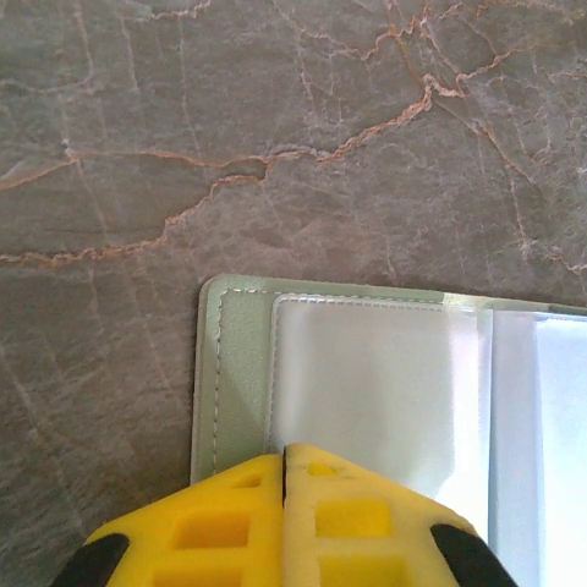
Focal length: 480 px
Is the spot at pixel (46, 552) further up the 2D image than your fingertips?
no
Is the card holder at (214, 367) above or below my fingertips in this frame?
above
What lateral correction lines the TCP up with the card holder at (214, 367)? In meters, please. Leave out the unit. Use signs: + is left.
0.015
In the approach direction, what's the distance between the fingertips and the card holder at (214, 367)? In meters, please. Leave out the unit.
0.008
